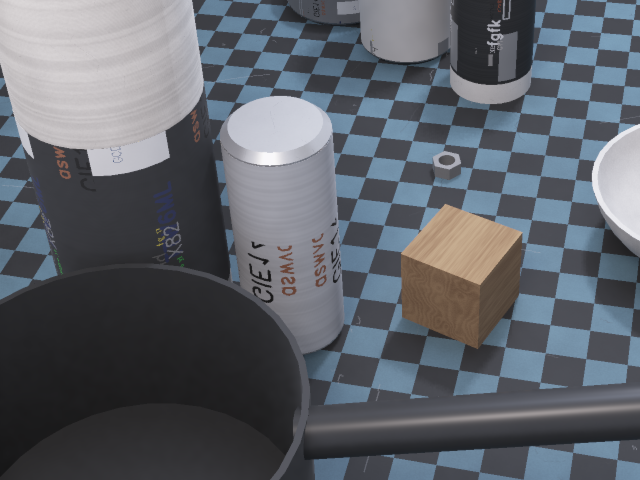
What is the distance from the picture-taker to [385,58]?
0.852 m

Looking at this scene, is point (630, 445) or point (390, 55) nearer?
point (630, 445)

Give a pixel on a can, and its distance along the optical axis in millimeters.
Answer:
(286, 213), 587 millimeters

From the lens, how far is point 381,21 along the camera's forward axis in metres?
0.835

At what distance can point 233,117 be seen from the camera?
1.938ft

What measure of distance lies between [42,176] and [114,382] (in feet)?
0.376

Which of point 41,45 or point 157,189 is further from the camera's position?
point 157,189

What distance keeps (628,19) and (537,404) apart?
479 millimetres

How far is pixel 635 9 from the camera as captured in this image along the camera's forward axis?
2.923 ft

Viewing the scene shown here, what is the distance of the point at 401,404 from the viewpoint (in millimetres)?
494

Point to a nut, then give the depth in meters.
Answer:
[446, 165], 0.756 meters

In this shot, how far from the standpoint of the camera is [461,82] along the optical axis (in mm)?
816

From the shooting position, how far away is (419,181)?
0.759m

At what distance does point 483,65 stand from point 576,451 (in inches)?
11.46

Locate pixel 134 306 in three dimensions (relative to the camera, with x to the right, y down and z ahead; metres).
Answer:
(-0.087, 0.031, 0.589)

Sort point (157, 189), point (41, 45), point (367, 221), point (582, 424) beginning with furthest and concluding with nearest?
point (367, 221)
point (157, 189)
point (41, 45)
point (582, 424)

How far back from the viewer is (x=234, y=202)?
59.7 centimetres

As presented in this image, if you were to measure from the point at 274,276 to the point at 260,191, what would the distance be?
0.176 feet

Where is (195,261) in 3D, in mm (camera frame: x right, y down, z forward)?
(-60, 10, 606)
